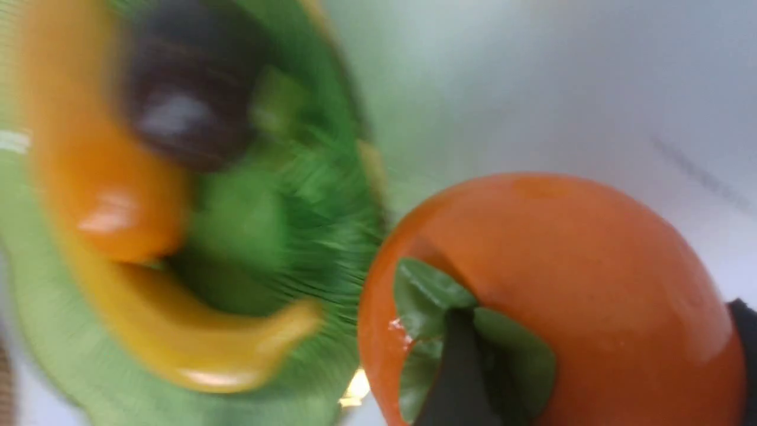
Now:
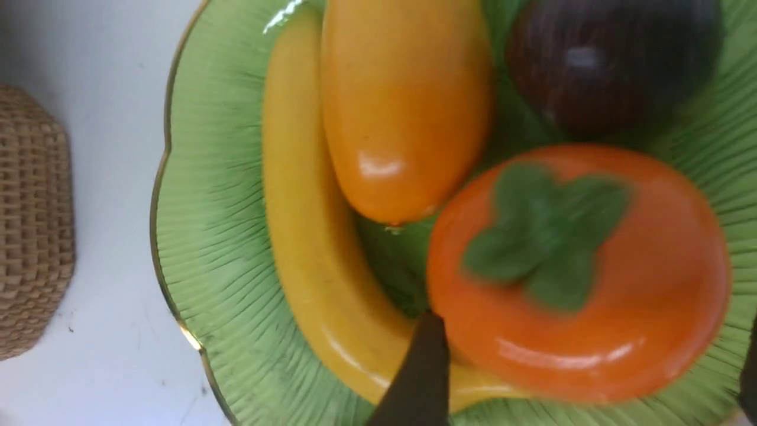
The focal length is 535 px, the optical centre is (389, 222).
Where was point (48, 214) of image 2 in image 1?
out of view
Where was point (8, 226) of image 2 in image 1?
out of view
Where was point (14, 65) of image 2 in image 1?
out of view
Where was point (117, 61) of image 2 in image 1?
out of view
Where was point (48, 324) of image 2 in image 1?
out of view
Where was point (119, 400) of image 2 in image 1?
out of view
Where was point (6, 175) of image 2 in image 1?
out of view
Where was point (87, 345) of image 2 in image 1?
out of view
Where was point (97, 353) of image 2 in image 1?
out of view
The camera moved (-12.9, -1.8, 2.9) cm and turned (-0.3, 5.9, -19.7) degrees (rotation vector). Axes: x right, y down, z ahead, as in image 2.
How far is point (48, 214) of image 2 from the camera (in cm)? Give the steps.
Same point in image 1: out of view, so can't triangulate
Estimated depth ≈ 31.2 cm
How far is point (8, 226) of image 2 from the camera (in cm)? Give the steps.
Same point in image 1: out of view, so can't triangulate
Estimated depth ≈ 28.9 cm
